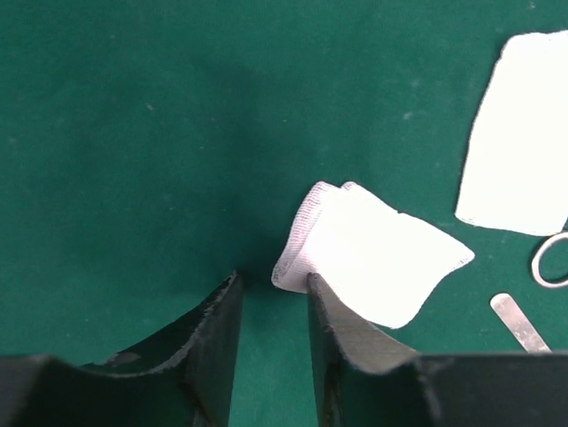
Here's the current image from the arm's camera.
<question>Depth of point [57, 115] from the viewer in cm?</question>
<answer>12.0</answer>
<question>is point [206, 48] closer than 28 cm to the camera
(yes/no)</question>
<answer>yes</answer>
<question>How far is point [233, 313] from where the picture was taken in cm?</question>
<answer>11.9</answer>
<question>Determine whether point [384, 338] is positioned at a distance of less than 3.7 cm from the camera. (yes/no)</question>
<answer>no</answer>
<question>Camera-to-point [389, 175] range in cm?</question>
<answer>13.4</answer>
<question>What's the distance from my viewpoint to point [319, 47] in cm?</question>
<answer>11.5</answer>
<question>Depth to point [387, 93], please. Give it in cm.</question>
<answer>12.2</answer>
